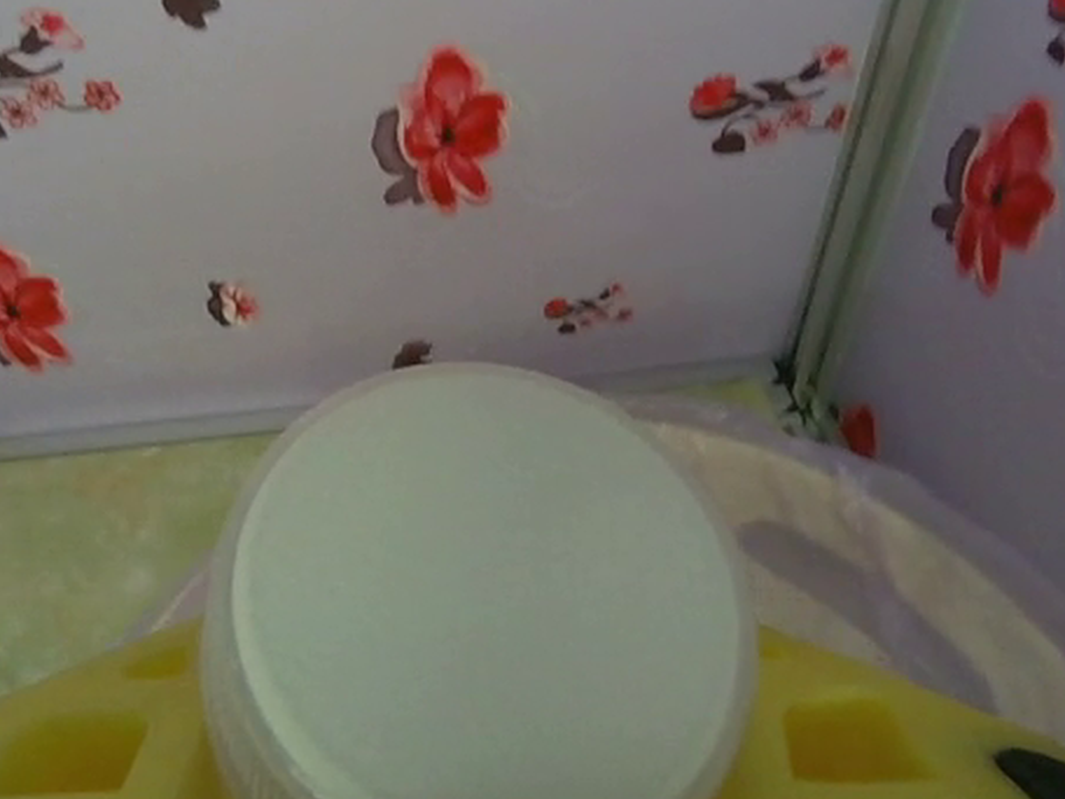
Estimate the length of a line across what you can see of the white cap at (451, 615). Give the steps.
True size ≈ 3.9 cm
Endpoints: (209, 615), (750, 615)
Size in pixels = 750 - 209 = 541 px
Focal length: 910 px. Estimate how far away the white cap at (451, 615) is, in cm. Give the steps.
Distance from the camera = focal length · true size / size in pixels = 910 · 3.9 / 541 = 6.6 cm
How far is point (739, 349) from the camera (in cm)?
73.3
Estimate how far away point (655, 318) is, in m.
0.704
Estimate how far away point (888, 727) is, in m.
0.067
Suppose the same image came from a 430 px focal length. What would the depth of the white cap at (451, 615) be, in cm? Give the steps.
Distance from the camera = focal length · true size / size in pixels = 430 · 3.9 / 541 = 3.1 cm
